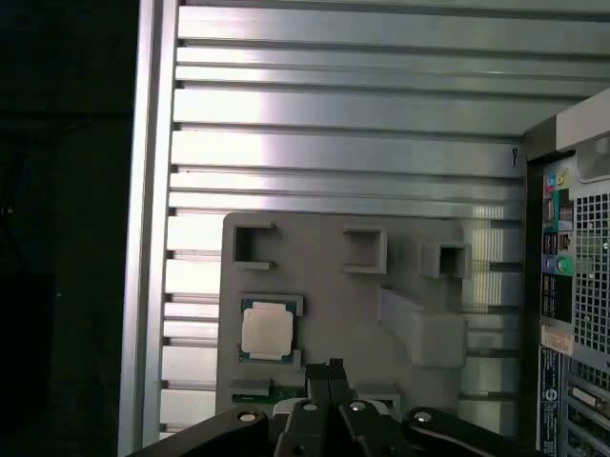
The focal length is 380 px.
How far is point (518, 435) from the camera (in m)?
0.341
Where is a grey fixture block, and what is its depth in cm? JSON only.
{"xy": [458, 266], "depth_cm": 31.5}
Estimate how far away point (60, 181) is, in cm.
118.4
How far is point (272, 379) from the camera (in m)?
0.337
